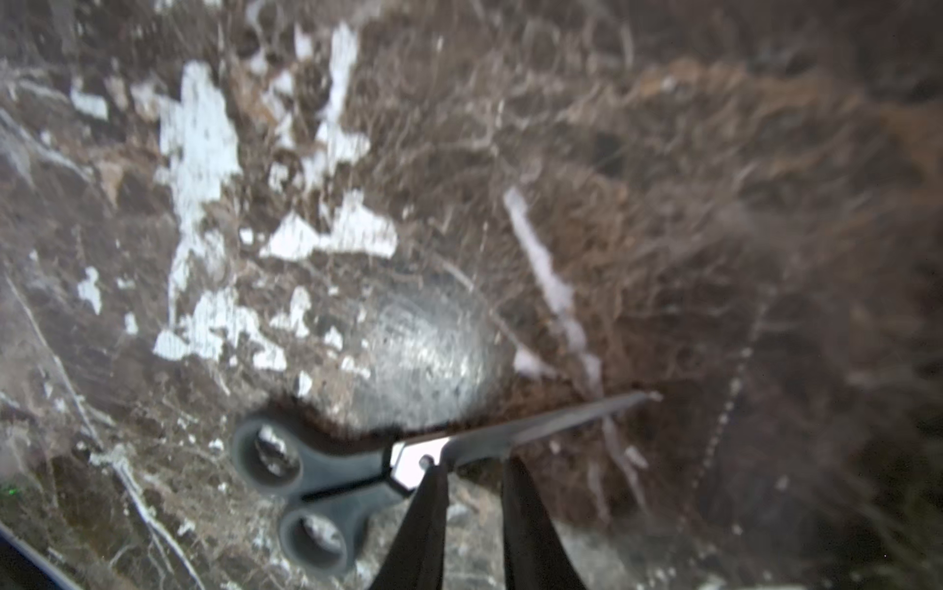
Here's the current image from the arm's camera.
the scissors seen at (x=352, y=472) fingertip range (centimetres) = 4.3
